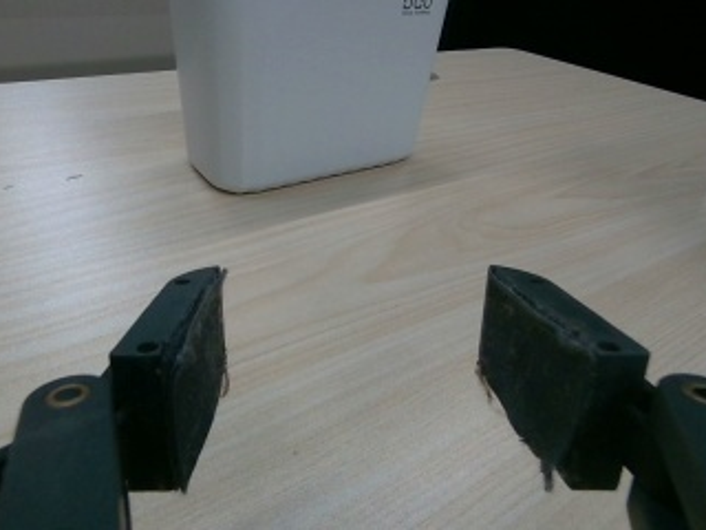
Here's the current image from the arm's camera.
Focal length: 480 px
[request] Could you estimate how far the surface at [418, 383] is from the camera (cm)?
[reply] 16.7 cm
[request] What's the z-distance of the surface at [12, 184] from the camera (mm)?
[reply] 240 mm
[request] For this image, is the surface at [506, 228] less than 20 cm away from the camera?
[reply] nope
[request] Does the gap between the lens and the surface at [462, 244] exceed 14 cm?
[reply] yep
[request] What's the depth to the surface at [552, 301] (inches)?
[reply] 3.4 in
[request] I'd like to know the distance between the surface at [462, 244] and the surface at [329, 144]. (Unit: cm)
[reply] 9.2 cm
